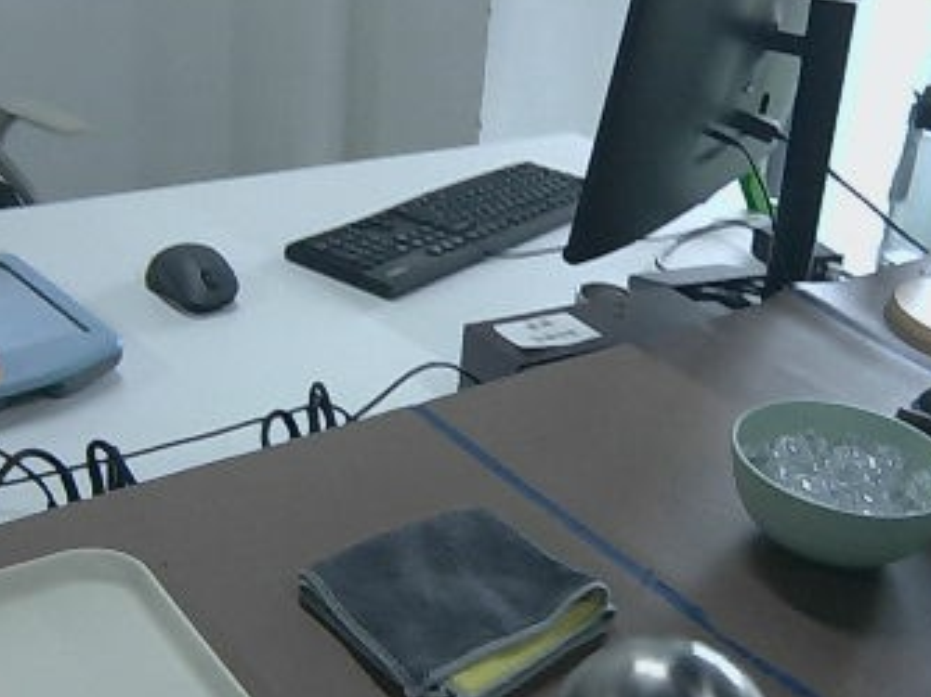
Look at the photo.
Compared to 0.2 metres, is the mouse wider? No
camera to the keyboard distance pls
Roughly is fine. ~1.4 metres
